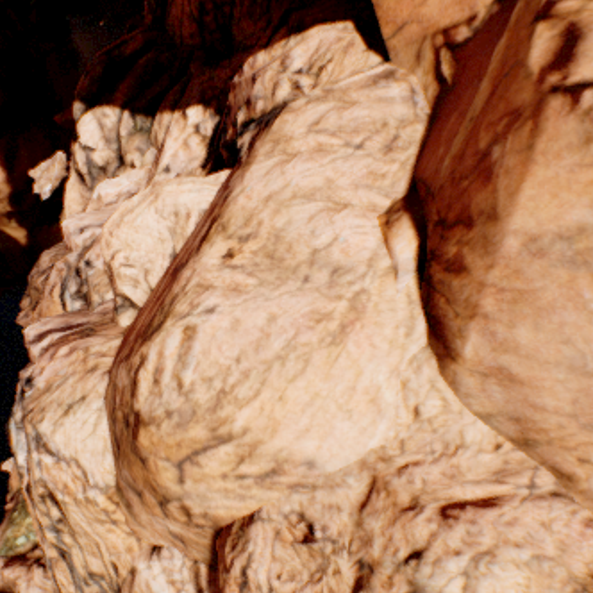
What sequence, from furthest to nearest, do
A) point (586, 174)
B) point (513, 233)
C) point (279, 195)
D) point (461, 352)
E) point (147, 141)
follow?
point (147, 141) > point (279, 195) > point (461, 352) > point (513, 233) > point (586, 174)

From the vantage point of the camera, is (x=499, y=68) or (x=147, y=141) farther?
(x=147, y=141)

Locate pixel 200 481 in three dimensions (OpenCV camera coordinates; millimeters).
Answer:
(-1133, 2148, 6488)

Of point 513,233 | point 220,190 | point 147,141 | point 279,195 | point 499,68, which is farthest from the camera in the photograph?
point 147,141

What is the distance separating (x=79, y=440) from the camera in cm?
839

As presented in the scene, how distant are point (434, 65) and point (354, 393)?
5.08m

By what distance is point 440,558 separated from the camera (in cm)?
533

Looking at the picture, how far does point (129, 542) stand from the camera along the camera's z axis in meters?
8.42

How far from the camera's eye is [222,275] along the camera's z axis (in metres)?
7.36

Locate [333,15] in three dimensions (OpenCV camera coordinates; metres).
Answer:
(0.62, -5.32, 11.15)

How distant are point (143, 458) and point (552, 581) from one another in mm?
4335

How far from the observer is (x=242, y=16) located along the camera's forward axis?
52.1 feet

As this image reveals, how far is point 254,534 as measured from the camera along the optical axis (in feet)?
20.5

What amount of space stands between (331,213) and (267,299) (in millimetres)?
1584

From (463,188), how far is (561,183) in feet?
3.79

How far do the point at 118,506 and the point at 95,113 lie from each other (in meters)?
13.5

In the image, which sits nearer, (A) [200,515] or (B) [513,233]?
(B) [513,233]

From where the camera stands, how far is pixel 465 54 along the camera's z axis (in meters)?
8.28

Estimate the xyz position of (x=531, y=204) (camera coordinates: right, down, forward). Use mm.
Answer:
(2169, -862, 5788)

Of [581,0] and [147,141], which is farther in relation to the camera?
[147,141]

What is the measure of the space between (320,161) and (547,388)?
14.0ft

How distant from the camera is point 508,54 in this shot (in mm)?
7027

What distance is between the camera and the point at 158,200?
389 inches
